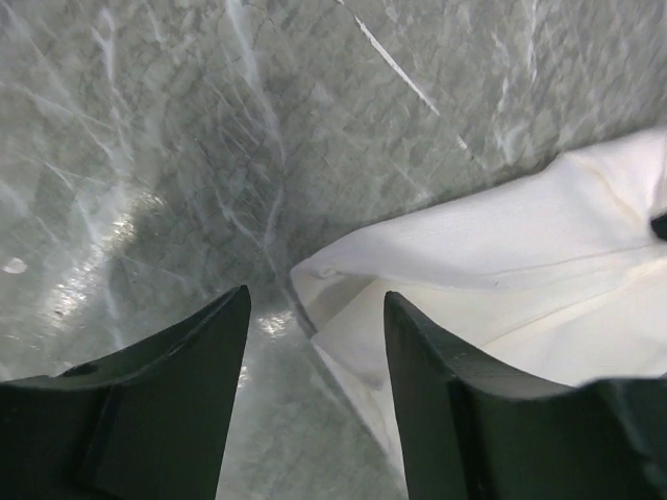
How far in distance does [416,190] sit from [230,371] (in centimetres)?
13.5

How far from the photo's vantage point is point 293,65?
7.28 inches

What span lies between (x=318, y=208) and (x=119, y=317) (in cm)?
10.2

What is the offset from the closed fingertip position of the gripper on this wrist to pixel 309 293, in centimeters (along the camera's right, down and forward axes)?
(-0.6, 0.2, 5.4)

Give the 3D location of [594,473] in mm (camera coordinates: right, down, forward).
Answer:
(24, 20, 37)

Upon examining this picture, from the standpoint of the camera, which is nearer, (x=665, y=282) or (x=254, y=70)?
(x=254, y=70)

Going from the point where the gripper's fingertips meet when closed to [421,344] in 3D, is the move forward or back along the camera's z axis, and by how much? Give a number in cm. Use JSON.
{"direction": "back", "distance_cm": 5.4}

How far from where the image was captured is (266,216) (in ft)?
0.628

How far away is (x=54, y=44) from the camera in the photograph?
15.5 cm

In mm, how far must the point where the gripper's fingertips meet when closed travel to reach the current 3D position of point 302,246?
55

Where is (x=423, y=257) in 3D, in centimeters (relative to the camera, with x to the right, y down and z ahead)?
(4.7, 0.3, 20.9)

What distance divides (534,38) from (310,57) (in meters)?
0.131

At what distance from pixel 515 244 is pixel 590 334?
10.7 centimetres

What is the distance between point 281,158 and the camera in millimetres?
190

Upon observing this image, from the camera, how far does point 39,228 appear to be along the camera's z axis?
0.163 metres

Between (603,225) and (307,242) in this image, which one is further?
(603,225)

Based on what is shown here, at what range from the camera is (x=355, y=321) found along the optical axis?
0.196 metres

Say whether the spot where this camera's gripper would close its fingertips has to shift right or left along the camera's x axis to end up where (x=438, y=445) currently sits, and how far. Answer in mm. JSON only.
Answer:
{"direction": "right", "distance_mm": 26}

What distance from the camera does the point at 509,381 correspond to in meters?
0.072

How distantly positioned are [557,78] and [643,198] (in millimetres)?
87

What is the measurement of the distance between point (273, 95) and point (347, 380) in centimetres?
14.6

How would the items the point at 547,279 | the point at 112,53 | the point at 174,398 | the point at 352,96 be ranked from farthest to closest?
the point at 547,279 > the point at 352,96 > the point at 112,53 > the point at 174,398

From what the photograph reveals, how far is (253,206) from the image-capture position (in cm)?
18.9

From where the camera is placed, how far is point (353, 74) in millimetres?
195

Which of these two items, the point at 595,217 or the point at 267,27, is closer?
the point at 267,27

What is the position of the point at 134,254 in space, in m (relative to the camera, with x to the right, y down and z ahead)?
(-0.085, 0.001, 0.176)

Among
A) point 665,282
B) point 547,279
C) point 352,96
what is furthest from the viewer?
point 665,282
